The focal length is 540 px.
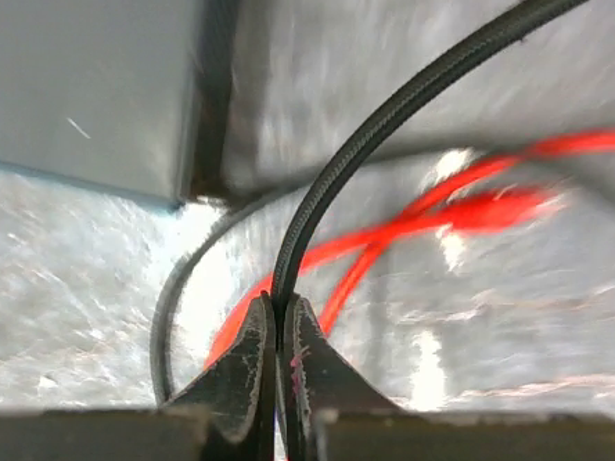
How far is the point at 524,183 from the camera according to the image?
0.669 ft

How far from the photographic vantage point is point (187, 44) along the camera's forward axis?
0.166 meters

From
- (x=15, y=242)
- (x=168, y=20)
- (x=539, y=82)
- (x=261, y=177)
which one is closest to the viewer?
(x=168, y=20)

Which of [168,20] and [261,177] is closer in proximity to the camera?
[168,20]

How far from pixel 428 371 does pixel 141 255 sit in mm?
133

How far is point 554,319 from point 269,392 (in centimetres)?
16.6

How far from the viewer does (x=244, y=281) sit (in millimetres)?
230

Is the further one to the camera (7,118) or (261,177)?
(261,177)

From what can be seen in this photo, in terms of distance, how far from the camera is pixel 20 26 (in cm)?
17.2

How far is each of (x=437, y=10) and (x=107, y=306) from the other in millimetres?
185

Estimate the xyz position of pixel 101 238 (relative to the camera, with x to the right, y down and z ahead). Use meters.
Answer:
(-0.090, 0.004, 0.235)

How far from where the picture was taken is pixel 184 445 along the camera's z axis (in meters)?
0.033

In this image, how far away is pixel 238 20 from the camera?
0.200m

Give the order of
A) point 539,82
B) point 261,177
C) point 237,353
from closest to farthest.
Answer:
point 237,353 → point 539,82 → point 261,177

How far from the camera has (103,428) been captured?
3.3cm

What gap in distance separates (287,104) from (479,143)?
74 millimetres

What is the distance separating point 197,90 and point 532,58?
118 millimetres

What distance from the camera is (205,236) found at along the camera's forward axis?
0.747ft

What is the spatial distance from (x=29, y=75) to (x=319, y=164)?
0.350 ft

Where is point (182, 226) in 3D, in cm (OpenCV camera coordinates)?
(-5.3, -0.2, 22.8)

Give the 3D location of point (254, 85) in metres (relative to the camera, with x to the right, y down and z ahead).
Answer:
(-0.021, -0.056, 0.209)

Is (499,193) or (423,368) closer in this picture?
(499,193)

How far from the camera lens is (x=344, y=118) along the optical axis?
0.207 meters
